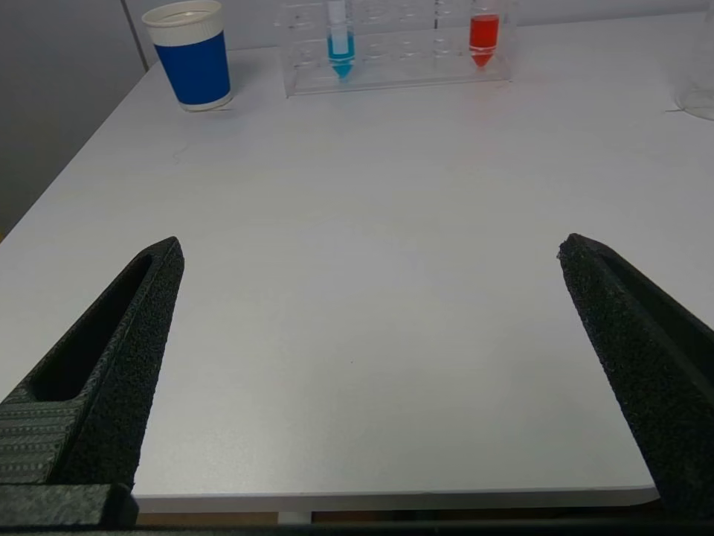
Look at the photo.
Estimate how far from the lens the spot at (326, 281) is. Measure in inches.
11.9 in.
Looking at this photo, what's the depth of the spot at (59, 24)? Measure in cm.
68.5 cm.
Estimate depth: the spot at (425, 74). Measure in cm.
50.7 cm.
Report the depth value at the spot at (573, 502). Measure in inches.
8.1 in.
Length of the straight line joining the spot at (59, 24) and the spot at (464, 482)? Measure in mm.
817 mm.
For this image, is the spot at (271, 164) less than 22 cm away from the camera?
No.
